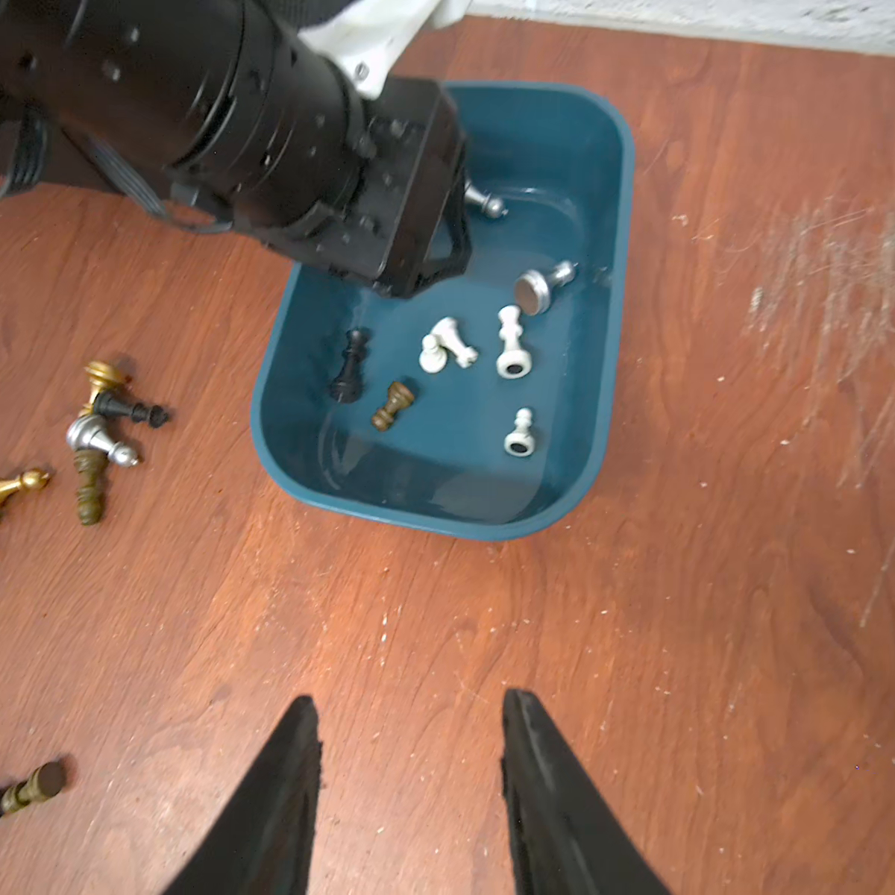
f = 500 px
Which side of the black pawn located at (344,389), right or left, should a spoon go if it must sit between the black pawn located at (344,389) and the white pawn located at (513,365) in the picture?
right

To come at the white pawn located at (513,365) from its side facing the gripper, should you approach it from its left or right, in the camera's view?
left

